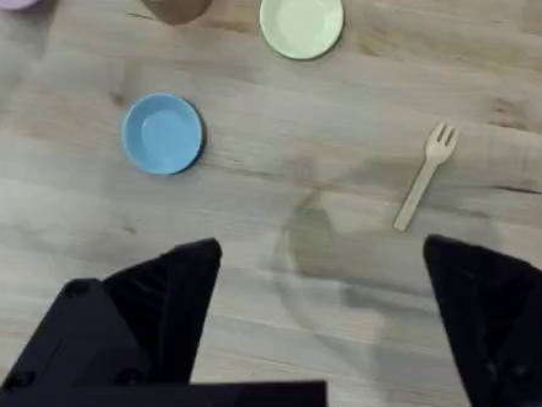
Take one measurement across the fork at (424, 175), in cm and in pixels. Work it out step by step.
Real size ≈ 11.4 cm
Opposite edges: (397, 230), (450, 125)
Size in pixels = √((450 − 397)² + (230 − 125)²) = 118 px
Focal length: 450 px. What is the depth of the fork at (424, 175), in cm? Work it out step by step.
Distance from the camera = focal length × real size ÷ size in pixels = 450 × 11.4 ÷ 118 = 43.5 cm
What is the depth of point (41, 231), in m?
0.459
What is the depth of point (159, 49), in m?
0.443
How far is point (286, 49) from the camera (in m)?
0.431
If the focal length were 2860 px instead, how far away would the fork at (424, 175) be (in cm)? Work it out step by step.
Distance from the camera = focal length × real size ÷ size in pixels = 2860 × 11.4 ÷ 118 = 276.3 cm
